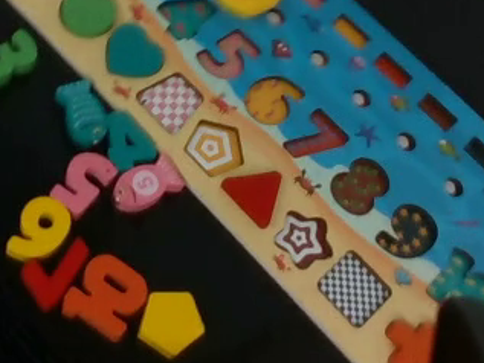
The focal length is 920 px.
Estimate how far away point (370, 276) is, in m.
0.562
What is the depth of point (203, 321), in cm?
52.7
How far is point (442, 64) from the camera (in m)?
0.646
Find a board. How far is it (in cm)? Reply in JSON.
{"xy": [342, 163], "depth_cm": 59.2}
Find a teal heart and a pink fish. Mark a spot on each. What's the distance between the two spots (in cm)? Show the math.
Teal heart: pixel (136, 57), depth ~ 59.4 cm
Pink fish: pixel (142, 183), depth ~ 54.9 cm
Gap in the image plane ~ 7.8 cm
Depth gap = 59.4 - 54.9 = 4.5 cm
Straight-line distance = sqrt(gap in the image plane**2 + depth gap**2) = sqrt(7.8**2 + 4.5**2) = 9.0 cm
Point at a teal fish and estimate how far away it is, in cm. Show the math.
Location: (84, 113)
Edges: (72, 83), (94, 143)
Size in pixels = sqrt((94 - 72)**2 + (143 - 83)**2) = 64 px
Actual size ~ 4.1 cm
Distance from the camera = focal length * actual size / size in pixels = 920 * 4.1 / 64 = 58.9 cm
